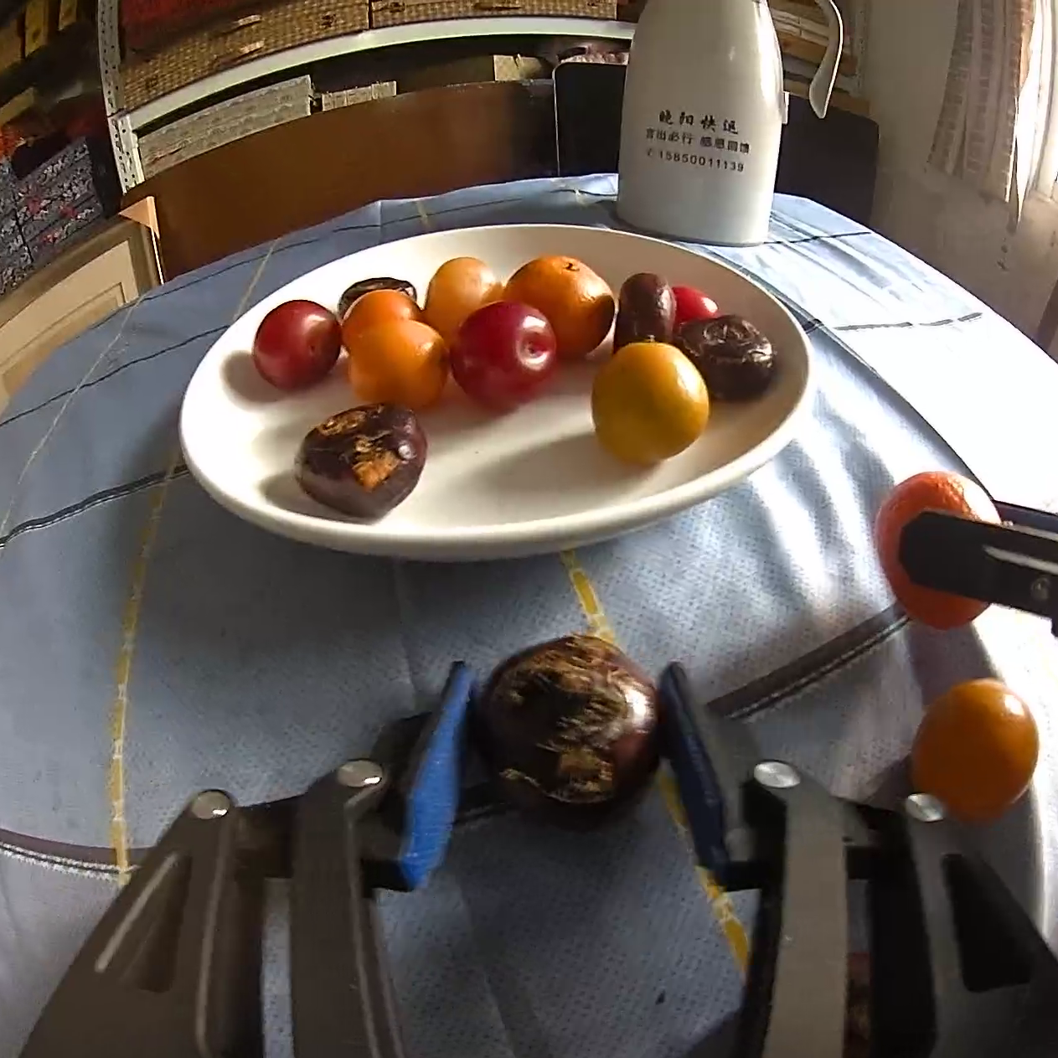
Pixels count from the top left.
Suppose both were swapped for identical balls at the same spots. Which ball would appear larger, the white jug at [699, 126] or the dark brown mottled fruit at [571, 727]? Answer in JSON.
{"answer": "the dark brown mottled fruit"}
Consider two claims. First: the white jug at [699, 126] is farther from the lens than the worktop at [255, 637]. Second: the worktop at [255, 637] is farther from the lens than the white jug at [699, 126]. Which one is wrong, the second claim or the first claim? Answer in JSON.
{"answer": "the second claim"}
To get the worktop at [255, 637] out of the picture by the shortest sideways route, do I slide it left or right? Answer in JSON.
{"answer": "left"}
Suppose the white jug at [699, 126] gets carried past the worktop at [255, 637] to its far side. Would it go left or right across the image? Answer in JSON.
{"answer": "left"}
